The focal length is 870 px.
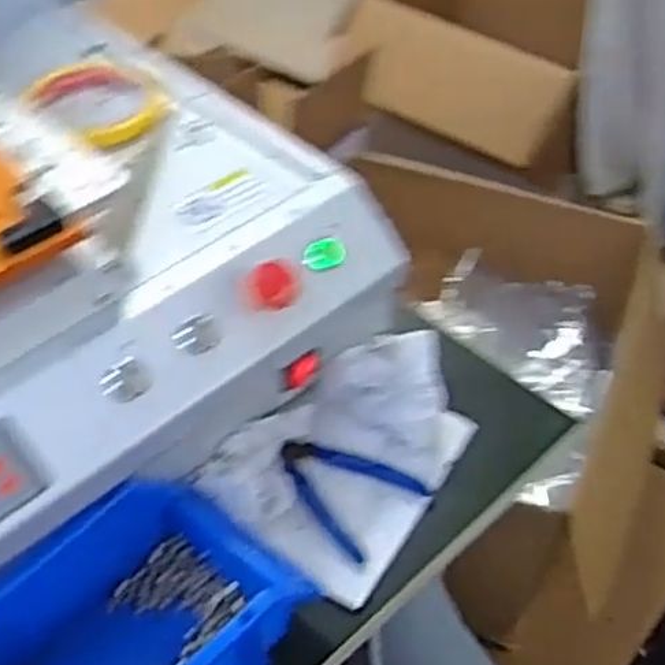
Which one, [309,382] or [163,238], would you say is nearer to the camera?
[163,238]

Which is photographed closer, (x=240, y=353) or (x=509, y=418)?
(x=240, y=353)

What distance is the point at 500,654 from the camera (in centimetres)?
99.0

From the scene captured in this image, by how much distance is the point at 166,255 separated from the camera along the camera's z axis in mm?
528

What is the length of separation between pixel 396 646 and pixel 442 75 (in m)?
1.80

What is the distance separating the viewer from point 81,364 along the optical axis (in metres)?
0.47

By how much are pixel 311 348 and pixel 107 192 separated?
0.536 ft

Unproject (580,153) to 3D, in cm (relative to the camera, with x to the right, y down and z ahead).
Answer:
(61.2, -43.9, 215.4)

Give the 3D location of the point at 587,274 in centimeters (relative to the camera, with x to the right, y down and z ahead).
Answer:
(34.7, -7.9, 117.8)

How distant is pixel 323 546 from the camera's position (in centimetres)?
55.4

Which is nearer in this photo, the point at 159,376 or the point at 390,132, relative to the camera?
the point at 159,376

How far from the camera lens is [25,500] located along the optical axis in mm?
448

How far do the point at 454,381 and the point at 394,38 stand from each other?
1825 mm

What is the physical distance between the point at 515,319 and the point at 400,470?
540mm

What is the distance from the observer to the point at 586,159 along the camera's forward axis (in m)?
2.15

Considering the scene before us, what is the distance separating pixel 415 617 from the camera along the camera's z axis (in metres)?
0.68

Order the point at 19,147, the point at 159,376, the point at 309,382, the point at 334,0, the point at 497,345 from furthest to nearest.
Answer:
the point at 334,0, the point at 497,345, the point at 309,382, the point at 19,147, the point at 159,376

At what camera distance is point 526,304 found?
45.49 inches

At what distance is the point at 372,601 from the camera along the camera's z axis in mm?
529

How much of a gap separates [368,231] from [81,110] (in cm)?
23.4

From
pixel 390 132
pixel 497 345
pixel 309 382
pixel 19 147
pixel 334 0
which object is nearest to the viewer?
pixel 19 147

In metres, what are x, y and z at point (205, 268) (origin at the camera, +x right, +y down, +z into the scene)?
(-0.075, -0.037, 0.518)

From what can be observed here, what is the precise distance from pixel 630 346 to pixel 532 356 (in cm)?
12.2
